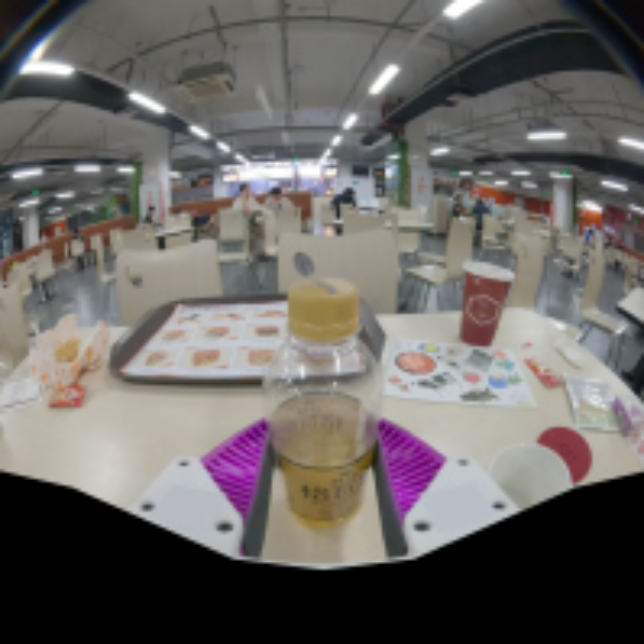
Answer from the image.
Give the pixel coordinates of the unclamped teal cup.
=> I can't see the unclamped teal cup here.
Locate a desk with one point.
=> 156,438
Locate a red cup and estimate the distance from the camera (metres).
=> 487,309, 0.4 metres
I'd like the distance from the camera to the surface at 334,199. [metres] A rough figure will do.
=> ~4.8 metres.
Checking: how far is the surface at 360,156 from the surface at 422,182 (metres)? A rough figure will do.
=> ~2.2 metres.
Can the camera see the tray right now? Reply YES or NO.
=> YES.
